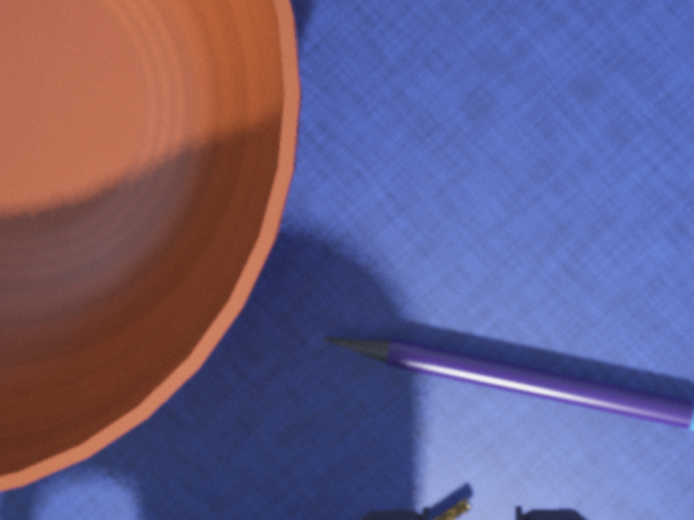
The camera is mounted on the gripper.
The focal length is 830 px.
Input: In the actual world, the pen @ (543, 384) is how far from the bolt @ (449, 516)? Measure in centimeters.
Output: 4.7 cm
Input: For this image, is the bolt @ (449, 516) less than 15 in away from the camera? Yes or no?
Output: yes
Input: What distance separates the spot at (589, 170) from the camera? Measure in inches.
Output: 8.8 in
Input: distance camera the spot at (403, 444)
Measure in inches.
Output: 9.4 in
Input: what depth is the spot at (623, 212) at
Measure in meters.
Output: 0.223 m
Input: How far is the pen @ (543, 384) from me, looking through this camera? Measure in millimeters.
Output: 224 mm
